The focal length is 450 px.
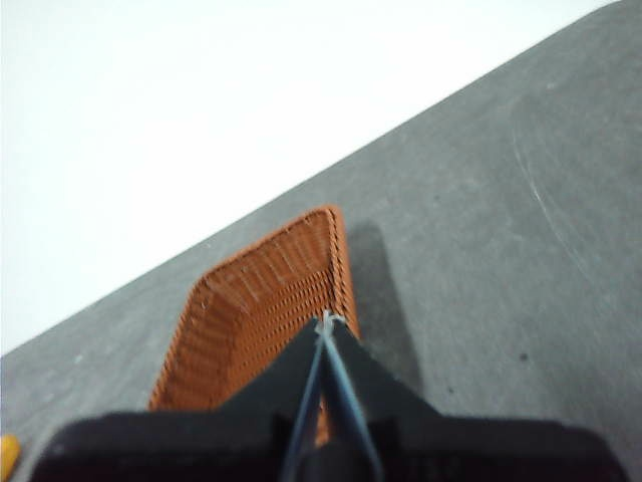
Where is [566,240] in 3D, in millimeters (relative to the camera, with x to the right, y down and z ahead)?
(186, 1, 357)

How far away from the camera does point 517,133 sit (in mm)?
521

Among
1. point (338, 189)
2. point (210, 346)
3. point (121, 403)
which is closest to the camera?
point (210, 346)

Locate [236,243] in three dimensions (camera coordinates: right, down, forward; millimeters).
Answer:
(-146, 6, 712)

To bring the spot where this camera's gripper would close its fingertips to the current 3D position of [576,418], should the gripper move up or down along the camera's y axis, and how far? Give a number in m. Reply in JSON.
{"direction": "down", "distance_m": 0.073}

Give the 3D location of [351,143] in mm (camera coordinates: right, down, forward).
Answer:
(37, -159, 746)

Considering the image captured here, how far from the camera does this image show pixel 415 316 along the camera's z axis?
376 mm

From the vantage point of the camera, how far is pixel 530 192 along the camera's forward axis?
426 millimetres

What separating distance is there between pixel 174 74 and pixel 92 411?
46.9 cm

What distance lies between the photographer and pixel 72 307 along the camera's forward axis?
2.813 ft

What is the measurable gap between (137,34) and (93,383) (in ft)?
1.576

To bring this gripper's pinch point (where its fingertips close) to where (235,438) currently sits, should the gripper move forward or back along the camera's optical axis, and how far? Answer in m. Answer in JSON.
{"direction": "back", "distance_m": 0.080}

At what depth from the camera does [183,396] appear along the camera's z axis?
14.56 inches

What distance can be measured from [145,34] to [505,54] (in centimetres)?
53.0

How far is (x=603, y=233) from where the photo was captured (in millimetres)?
342

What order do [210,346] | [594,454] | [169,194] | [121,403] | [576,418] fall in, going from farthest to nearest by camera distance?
1. [169,194]
2. [121,403]
3. [210,346]
4. [576,418]
5. [594,454]

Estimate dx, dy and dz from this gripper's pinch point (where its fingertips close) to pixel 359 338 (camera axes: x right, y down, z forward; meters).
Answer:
(0.026, 0.059, 0.252)

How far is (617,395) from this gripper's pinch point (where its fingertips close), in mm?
206

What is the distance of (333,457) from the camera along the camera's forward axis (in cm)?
8.2

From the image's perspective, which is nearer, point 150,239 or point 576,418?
point 576,418

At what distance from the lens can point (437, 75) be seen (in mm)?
701

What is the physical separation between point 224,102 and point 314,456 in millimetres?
681

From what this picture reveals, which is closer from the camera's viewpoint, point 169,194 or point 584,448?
point 584,448

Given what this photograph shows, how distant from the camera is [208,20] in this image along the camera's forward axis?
63.9cm

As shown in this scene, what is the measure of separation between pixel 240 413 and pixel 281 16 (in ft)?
2.182

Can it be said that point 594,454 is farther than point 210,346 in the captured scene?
No

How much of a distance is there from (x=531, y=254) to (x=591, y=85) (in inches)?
10.88
